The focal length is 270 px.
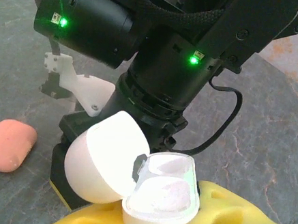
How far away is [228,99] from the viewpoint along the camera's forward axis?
0.496m

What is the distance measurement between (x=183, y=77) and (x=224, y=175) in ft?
0.773

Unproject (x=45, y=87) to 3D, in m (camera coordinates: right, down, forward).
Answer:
(-0.097, -0.023, 0.254)

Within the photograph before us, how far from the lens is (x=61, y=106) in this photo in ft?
1.198

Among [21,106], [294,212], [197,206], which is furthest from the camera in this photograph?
[294,212]

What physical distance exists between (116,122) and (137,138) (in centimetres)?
1.4

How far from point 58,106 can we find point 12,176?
0.362ft

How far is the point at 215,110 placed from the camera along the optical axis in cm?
46.3

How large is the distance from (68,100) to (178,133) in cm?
19.0

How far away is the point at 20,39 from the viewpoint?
42.8 centimetres

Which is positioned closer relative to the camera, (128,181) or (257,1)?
(128,181)

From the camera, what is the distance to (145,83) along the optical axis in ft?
0.628

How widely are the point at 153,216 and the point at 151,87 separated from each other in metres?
0.131

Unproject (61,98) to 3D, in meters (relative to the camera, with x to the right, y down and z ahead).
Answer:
(-0.082, -0.013, 0.253)

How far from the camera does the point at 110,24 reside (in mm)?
161

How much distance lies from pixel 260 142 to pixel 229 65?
1.051ft

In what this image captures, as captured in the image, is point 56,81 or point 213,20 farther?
point 56,81

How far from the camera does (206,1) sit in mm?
145

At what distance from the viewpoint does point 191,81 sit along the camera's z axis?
0.605 feet

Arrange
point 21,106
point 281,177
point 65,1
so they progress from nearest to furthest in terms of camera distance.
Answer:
1. point 65,1
2. point 21,106
3. point 281,177

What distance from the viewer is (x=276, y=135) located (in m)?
0.470

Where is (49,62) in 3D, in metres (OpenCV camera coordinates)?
(-0.091, -0.045, 0.246)

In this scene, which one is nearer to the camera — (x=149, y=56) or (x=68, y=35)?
(x=68, y=35)
